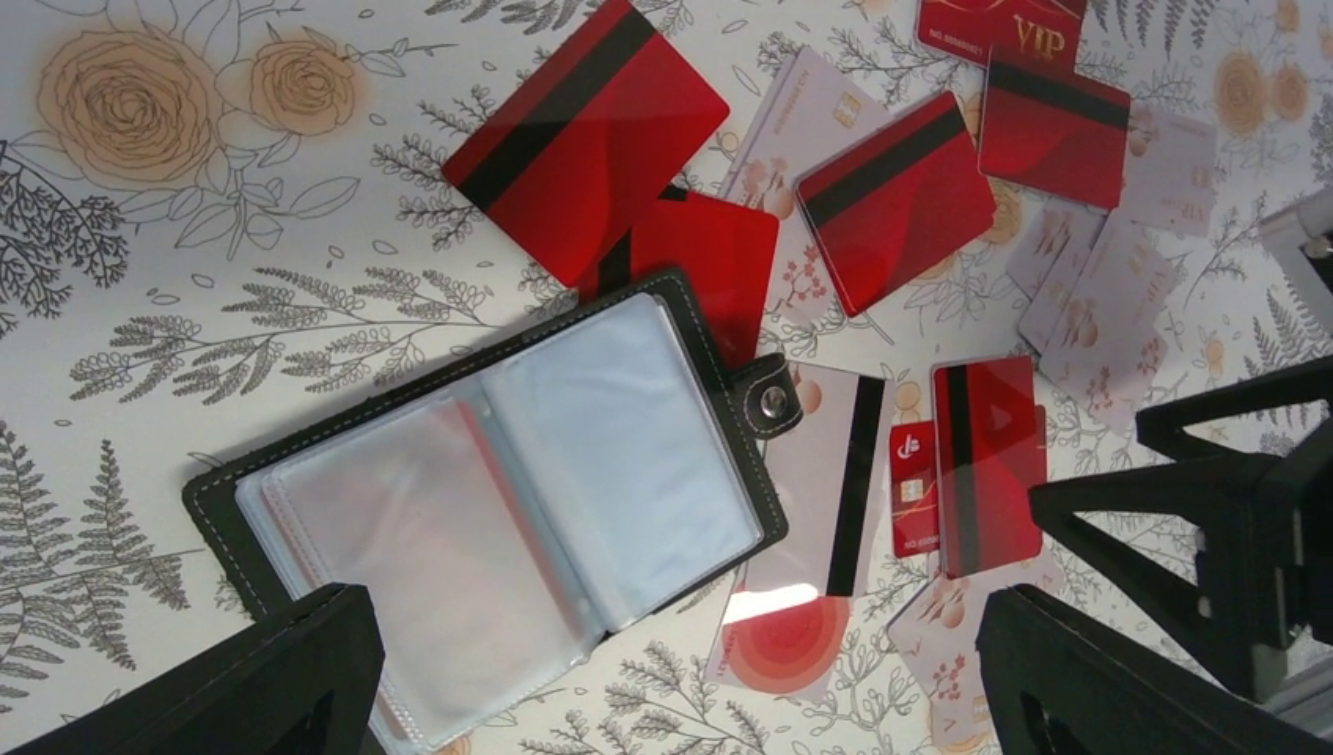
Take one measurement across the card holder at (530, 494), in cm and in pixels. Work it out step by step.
Real size ≈ 9.9 cm
Edges: (451, 365), (592, 648)
Apparent size = sqrt((592 - 451)^2 + (648 - 365)^2) = 316 px
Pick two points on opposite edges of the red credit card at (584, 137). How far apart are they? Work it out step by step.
Real size ≈ 5.4 cm
Edges: (527, 79), (651, 204)
Apparent size = sqrt((651 - 527)^2 + (204 - 79)^2) = 176 px
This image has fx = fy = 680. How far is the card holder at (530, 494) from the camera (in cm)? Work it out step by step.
Depth = focal length * real size / apparent size = 680 * 9.9 / 316 = 21.3 cm
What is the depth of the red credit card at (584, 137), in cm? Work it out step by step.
Depth = focal length * real size / apparent size = 680 * 5.4 / 176 = 20.9 cm
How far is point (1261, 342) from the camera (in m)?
0.353
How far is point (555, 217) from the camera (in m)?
0.215
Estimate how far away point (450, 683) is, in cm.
19.8
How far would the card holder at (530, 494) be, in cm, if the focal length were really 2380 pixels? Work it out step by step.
Depth = focal length * real size / apparent size = 2380 * 9.9 / 316 = 74.6 cm
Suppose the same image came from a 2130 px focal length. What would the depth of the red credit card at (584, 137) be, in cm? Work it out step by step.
Depth = focal length * real size / apparent size = 2130 * 5.4 / 176 = 65.4 cm
